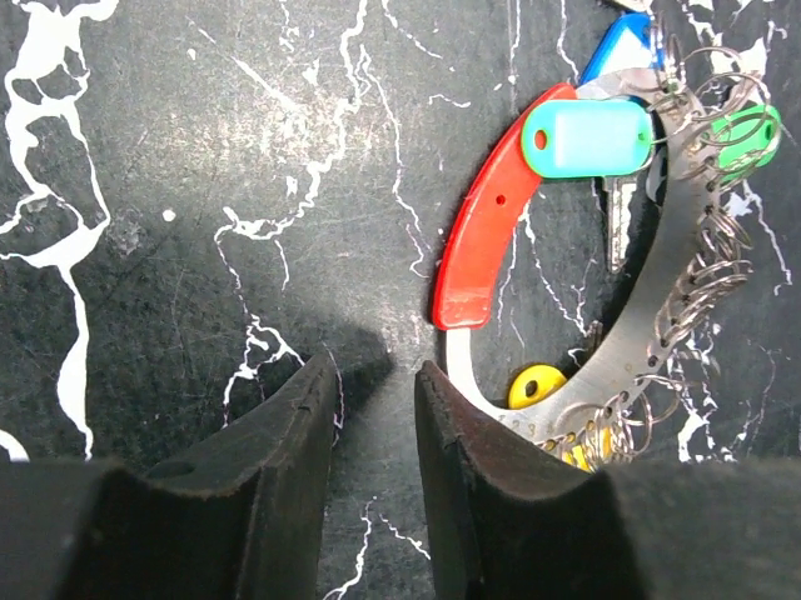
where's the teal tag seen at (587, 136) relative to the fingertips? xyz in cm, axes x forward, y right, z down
(0.9, 6.3, -6.7)
